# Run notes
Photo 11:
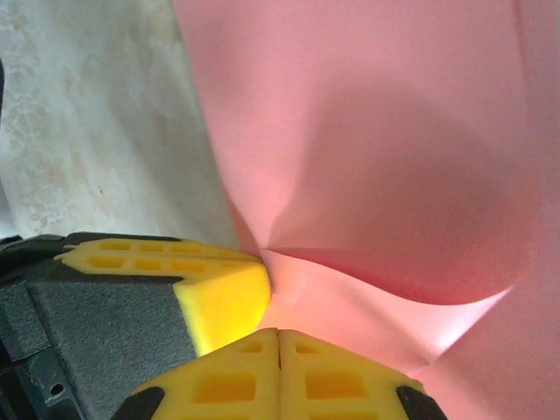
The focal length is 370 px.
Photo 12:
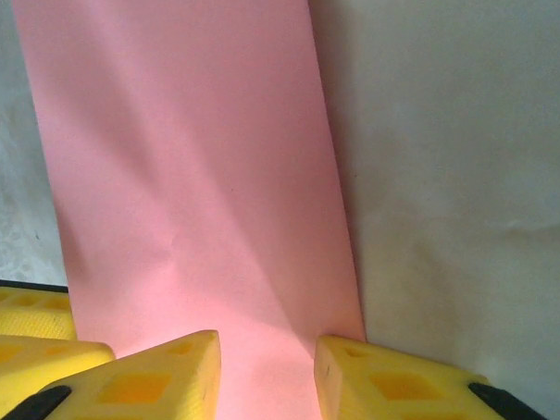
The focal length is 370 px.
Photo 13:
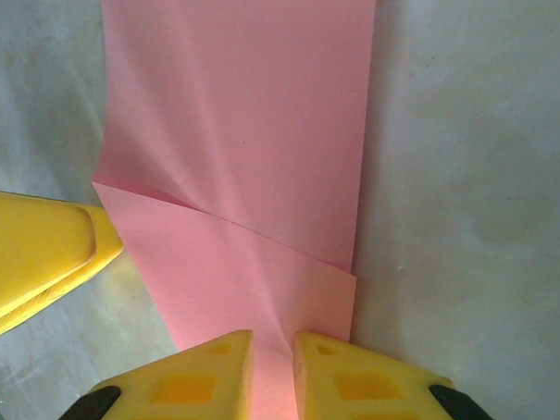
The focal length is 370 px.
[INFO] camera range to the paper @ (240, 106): 0.094 metres
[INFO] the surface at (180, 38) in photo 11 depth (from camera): 0.128 metres
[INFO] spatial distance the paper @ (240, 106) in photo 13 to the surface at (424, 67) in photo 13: 0.046 metres
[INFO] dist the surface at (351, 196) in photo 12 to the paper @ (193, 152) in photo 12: 0.046 metres
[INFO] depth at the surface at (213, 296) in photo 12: 0.110 metres
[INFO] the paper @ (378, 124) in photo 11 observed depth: 0.086 metres
